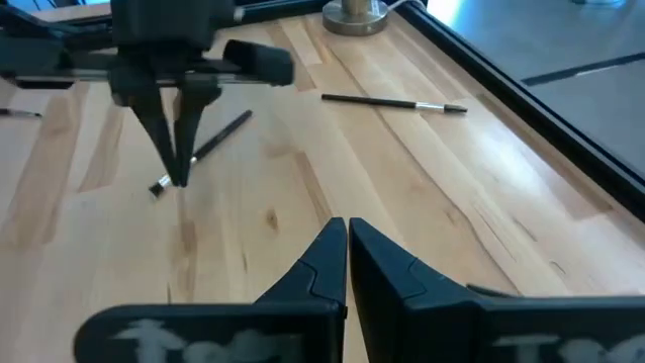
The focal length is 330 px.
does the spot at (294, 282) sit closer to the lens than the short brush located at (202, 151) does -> Yes
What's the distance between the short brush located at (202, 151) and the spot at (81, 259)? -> My estimate is 133 millimetres.
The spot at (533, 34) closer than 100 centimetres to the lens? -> No
